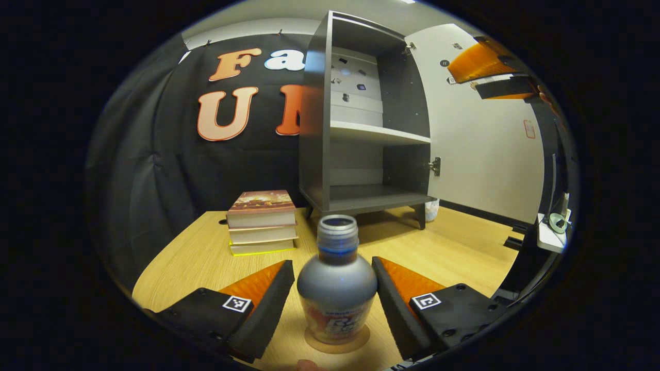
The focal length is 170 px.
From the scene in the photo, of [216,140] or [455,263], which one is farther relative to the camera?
[216,140]

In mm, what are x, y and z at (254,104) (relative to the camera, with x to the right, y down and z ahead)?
(-167, -213, 298)

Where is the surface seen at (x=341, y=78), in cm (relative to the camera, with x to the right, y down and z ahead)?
(2.5, -25.9, 27.3)

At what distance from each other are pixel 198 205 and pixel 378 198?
0.424 metres

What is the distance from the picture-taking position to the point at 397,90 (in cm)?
25.4

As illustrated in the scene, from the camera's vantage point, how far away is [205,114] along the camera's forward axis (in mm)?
272

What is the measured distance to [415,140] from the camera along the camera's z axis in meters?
0.198

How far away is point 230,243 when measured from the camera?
0.543ft

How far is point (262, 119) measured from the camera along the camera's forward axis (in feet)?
1.016

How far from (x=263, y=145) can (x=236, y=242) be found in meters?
0.238

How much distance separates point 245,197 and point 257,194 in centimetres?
2.3

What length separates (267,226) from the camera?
18.3cm

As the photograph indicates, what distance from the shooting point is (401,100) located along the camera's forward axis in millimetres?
249

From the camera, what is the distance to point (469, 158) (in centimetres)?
14.6

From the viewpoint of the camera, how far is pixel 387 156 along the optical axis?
12.16 inches

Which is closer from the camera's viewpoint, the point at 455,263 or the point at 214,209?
the point at 455,263

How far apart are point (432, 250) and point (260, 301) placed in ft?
0.692

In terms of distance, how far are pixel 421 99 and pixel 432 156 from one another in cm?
11.4

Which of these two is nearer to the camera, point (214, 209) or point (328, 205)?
point (328, 205)

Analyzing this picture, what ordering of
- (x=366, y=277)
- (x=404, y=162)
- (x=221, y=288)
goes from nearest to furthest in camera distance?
(x=366, y=277), (x=221, y=288), (x=404, y=162)

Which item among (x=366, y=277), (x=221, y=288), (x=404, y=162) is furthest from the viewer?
(x=404, y=162)

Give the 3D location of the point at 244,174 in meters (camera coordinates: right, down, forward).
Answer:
(-0.186, -0.033, 0.327)

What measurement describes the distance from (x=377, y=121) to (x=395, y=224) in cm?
23.4
